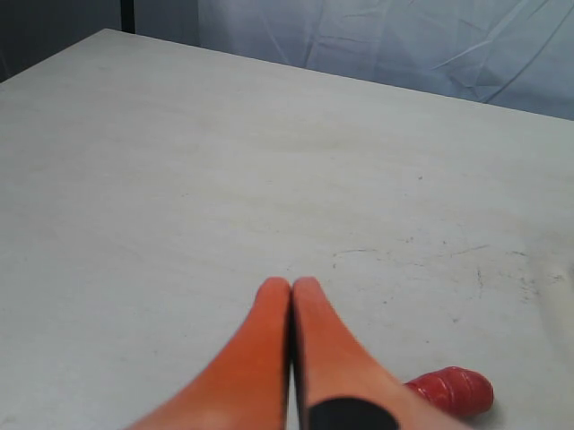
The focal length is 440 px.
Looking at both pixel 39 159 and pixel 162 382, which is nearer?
pixel 162 382

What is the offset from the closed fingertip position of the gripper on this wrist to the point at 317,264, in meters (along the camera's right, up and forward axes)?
(0.023, -0.023, 0.232)

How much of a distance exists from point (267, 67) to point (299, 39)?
0.108 meters

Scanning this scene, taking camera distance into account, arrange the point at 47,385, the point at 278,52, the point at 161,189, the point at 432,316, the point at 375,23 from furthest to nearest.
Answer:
1. the point at 278,52
2. the point at 375,23
3. the point at 161,189
4. the point at 432,316
5. the point at 47,385

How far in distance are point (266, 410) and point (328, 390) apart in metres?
0.011

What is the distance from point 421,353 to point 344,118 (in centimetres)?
33.4

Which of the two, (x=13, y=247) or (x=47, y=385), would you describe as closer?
(x=47, y=385)

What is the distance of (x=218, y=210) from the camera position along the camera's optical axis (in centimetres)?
39.2

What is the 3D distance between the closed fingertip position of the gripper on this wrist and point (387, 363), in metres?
0.199

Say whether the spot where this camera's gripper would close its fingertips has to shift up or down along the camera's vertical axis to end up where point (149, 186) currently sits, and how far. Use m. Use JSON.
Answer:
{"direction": "up", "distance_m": 0.040}

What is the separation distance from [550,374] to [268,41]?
62.4 cm

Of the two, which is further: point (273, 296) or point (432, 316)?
point (432, 316)

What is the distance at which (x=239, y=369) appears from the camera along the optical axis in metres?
0.074

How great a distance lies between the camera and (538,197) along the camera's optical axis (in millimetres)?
467

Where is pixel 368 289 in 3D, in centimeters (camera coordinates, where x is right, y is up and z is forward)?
(6.3, -7.2, 33.7)

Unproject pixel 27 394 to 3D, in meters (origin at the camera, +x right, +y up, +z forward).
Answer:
(-0.144, -0.111, 0.249)

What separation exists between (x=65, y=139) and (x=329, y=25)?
0.445 metres

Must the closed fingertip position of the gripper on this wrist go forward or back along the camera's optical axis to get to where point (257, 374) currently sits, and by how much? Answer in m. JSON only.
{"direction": "back", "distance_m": 0.047}

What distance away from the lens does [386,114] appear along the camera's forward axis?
0.587 meters

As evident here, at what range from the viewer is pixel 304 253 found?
36.1cm

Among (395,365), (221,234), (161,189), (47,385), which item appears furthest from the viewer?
(161,189)

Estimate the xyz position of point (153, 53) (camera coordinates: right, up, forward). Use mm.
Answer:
(-196, 211, 659)

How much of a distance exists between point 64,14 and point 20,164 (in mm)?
483

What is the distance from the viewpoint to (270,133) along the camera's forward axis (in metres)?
0.509

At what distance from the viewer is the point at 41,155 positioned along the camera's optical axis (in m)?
0.426

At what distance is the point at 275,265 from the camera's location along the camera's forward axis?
346 mm

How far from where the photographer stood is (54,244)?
1.114ft
